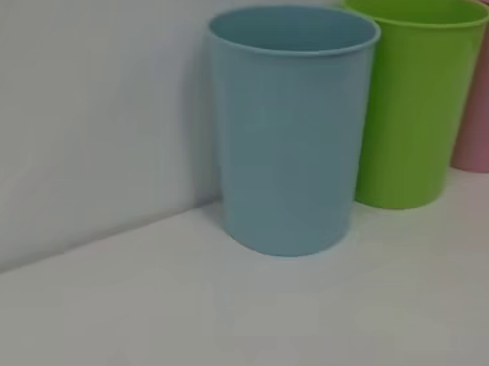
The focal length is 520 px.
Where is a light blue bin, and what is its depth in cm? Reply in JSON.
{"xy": [291, 130], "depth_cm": 47.8}
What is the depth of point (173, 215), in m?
0.626
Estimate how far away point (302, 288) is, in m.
0.534
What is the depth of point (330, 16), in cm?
54.2
